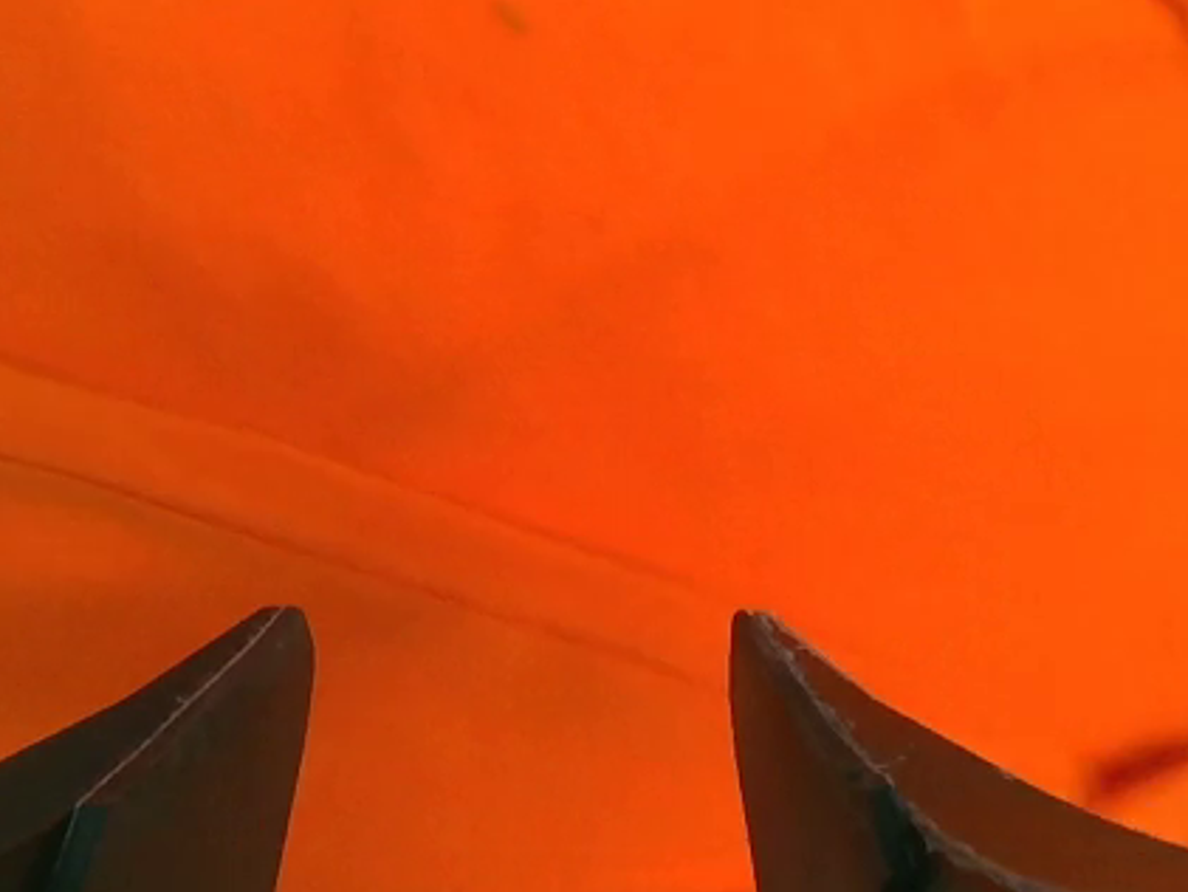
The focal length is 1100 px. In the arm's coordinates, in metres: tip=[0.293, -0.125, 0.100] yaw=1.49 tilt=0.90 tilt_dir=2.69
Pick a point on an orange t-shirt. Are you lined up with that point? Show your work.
Orange t-shirt: pixel (517, 221)
Going straight down, the gripper lands at: (356, 563)
Offset right in the picture ≈ 0.036 m
Offset up in the picture ≈ 0.074 m
Picture right, in the arm's axes = (cos(yaw), sin(yaw)) = (cos(1.49), sin(1.49)) = (0.081, 0.997)
Picture up, in the arm's axes = (-sin(yaw), cos(yaw)) = (-0.997, 0.081)
Move = offset right × picture right + offset up × picture up = 0.036 × (0.081, 0.997) + 0.074 × (-0.997, 0.081) = (-0.071, 0.042) m
New position = tip + move = (0.293, -0.125) + (-0.071, 0.042) = (0.222, -0.083) m
Distance to move = √((-0.071)² + 0.042²) = 0.082 m
Lined up (within 0.02 m)? 0.082 ≥ 0.02, so no
